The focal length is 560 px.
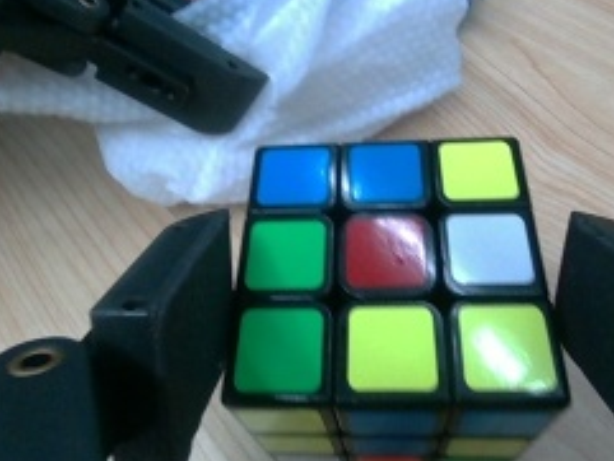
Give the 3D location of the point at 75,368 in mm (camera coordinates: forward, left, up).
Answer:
(64, 26, -15)

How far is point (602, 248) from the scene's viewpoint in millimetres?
77

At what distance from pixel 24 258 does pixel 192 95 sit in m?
0.08

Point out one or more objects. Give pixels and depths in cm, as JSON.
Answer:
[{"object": "cube", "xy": [393, 271], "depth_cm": 8.6}]

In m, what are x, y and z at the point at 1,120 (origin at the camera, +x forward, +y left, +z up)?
(0.222, 0.119, 0.043)

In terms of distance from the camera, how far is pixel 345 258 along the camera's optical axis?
0.289 ft

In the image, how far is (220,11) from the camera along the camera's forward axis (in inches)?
5.82

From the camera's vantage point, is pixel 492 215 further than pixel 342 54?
No

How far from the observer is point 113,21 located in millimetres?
140

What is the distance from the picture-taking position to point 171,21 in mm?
143

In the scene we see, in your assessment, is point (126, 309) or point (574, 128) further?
point (574, 128)

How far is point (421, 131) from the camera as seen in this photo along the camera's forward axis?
0.19 metres

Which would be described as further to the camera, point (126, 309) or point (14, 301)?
point (14, 301)

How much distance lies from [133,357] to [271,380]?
0.02 m

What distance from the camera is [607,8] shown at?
21.4cm

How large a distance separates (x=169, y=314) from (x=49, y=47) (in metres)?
0.09

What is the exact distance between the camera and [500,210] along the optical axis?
0.09 metres

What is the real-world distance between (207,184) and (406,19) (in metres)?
0.07
